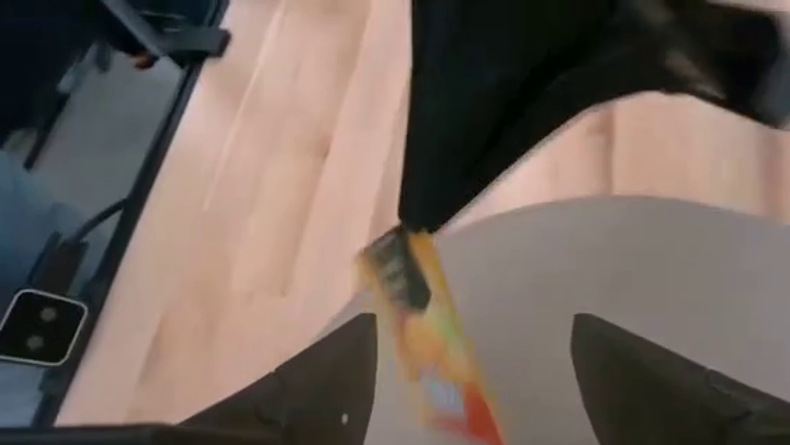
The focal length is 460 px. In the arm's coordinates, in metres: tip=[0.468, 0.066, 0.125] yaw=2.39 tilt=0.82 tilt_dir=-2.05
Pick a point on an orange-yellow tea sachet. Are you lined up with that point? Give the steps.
Orange-yellow tea sachet: pixel (430, 341)
Where the gripper would land if lowered straight down: (530, 398)
Offset right in the picture ≈ -0.021 m
Offset up in the picture ≈ 0.005 m
Picture right, in the arm's axes = (cos(yaw), sin(yaw)) = (cos(2.39), sin(2.39)) = (-0.731, 0.683)
Picture up, in the arm's axes = (-sin(yaw), cos(yaw)) = (-0.683, -0.731)
Move = offset right × picture right + offset up × picture up = -0.021 × (-0.731, 0.683) + 0.005 × (-0.683, -0.731) = (0.012, -0.018) m
Target = tip + move = (0.468, 0.066) + (0.012, -0.018) = (0.480, 0.048) m
Distance to move = √(0.012² + (-0.018)²) = 0.022 m
Lined up (within 0.02 m)? 0.022 ≥ 0.02, so no
